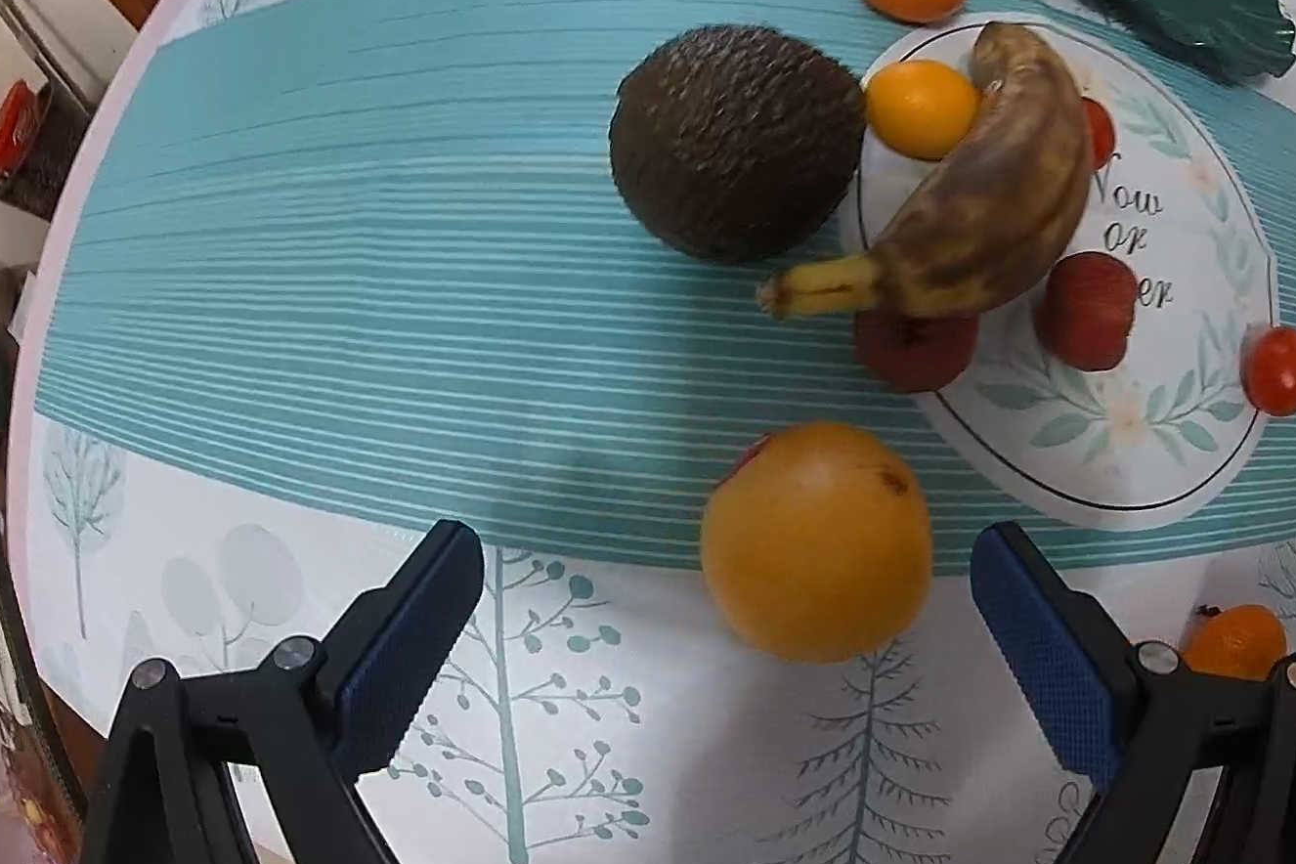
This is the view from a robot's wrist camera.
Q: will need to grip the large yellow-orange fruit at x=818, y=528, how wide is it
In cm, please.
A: ~4.8 cm
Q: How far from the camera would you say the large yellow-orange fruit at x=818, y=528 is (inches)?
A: ~4.3 in
